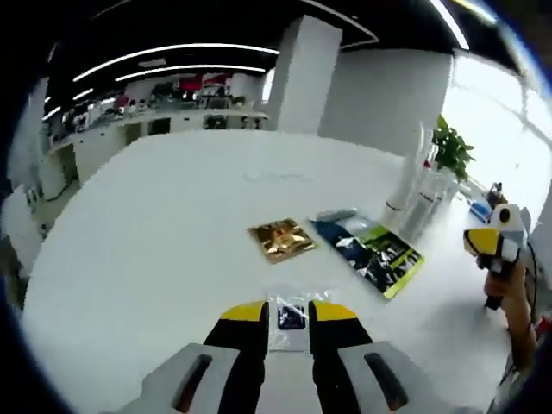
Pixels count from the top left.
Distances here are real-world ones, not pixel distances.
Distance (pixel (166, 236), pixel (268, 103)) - 116.8 in
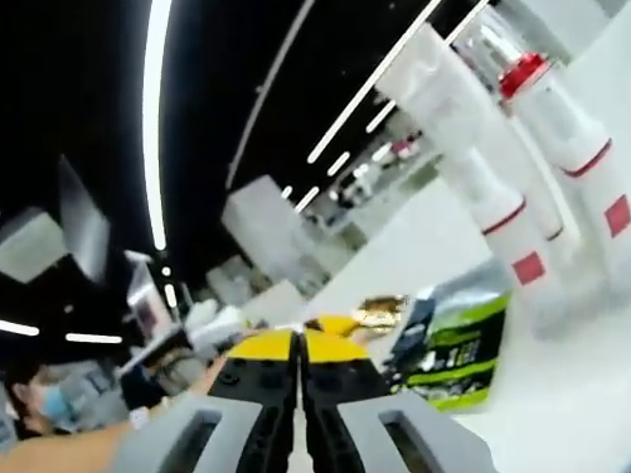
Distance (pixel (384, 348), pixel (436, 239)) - 9.5 in
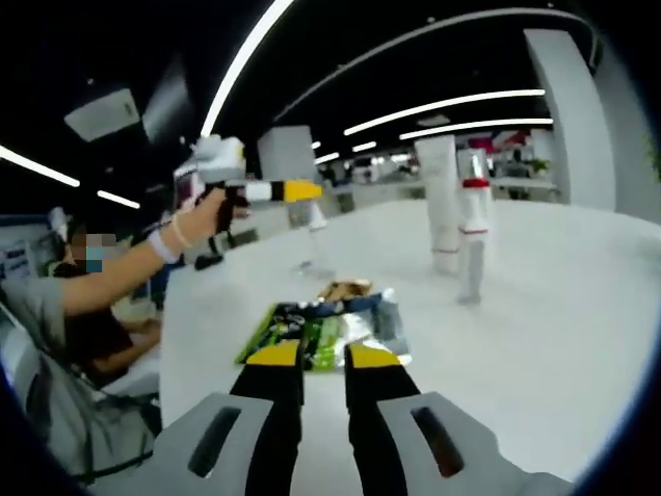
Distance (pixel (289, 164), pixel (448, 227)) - 172.7 in
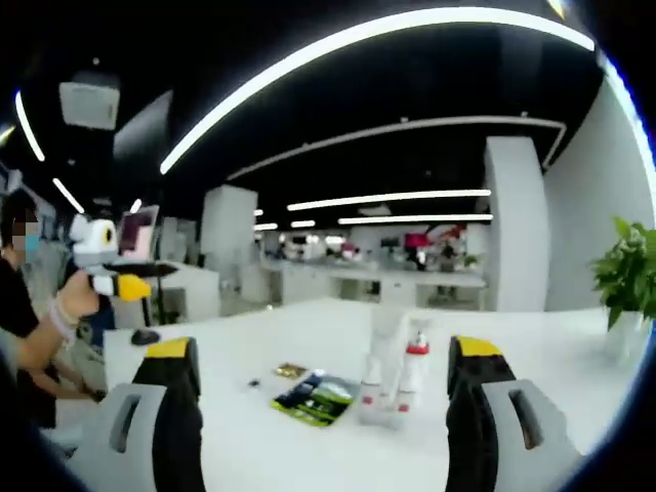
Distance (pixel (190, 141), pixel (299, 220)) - 121.7 in
